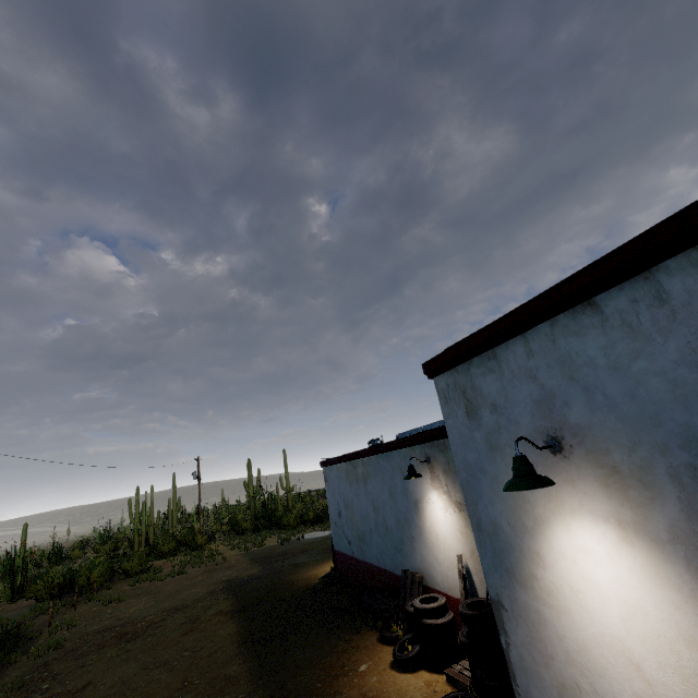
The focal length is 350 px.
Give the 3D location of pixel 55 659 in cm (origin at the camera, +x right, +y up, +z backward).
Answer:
(-954, -1007, -1133)

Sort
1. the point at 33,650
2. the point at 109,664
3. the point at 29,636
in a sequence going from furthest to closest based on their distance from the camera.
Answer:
the point at 29,636 > the point at 33,650 > the point at 109,664

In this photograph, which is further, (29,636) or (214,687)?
(29,636)

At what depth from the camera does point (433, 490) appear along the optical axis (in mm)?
7973

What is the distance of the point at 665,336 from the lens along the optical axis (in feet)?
8.73

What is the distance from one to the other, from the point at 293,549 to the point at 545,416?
23.3m

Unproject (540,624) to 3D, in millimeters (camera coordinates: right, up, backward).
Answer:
(2043, -2939, -3725)

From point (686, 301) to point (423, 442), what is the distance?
245 inches

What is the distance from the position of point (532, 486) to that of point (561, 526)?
898 mm

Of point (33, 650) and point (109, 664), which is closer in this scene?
point (109, 664)

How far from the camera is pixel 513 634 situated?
406 cm

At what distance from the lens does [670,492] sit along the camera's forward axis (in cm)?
266

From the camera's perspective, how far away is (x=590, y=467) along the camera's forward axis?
10.5ft

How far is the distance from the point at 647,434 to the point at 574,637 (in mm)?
2210

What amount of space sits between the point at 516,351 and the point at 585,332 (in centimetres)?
78

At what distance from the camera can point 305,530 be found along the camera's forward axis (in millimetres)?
30750

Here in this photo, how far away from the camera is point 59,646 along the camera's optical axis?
1226 cm

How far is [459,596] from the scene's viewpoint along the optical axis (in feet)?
23.8

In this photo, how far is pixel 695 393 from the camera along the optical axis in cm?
251

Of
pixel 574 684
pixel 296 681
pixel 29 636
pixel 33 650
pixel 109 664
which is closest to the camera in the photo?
pixel 574 684

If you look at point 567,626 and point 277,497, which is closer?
point 567,626

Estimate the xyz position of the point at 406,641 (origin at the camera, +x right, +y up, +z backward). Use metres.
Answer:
(1.18, -6.04, -7.20)

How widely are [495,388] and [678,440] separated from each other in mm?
1743
